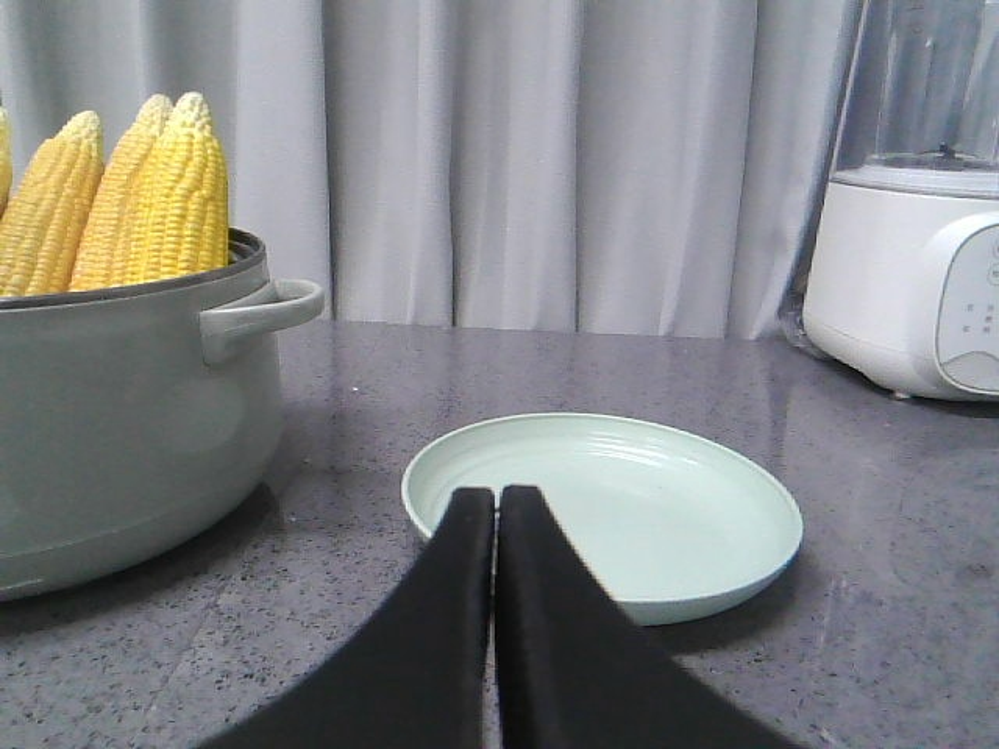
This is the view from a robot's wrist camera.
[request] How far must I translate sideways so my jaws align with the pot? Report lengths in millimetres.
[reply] Left by 144 millimeters.
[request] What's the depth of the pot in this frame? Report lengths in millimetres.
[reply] Around 317 millimeters.
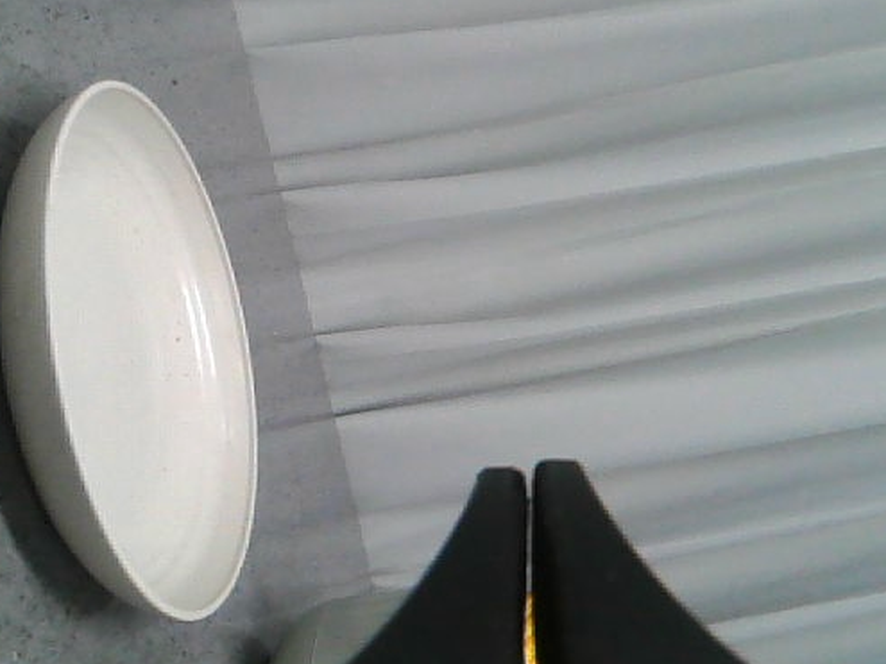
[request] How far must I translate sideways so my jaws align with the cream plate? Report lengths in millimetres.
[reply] Left by 157 millimeters.
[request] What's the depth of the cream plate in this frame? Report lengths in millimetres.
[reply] Around 352 millimeters.
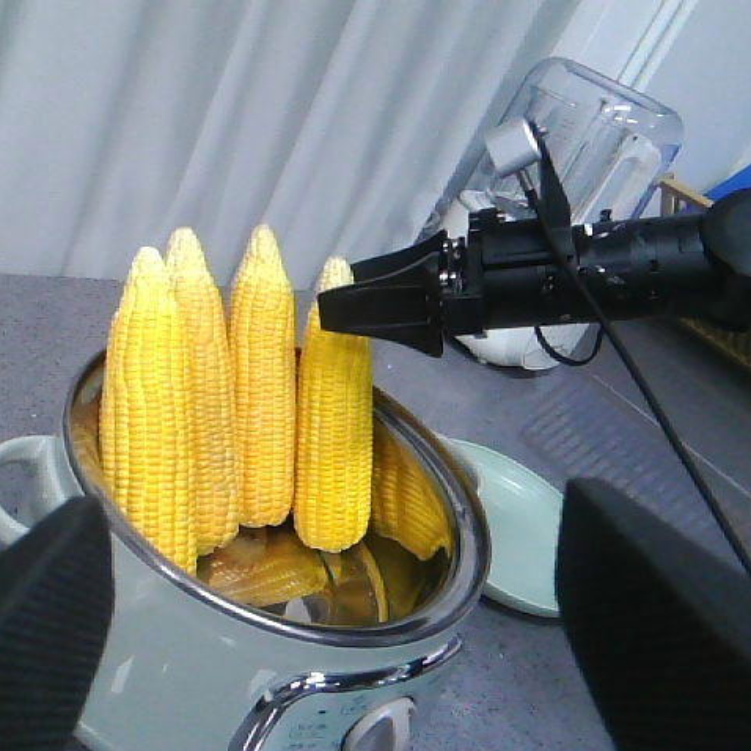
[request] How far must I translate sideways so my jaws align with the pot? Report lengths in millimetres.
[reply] Left by 50 millimeters.
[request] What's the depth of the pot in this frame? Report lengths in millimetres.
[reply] Around 325 millimeters.
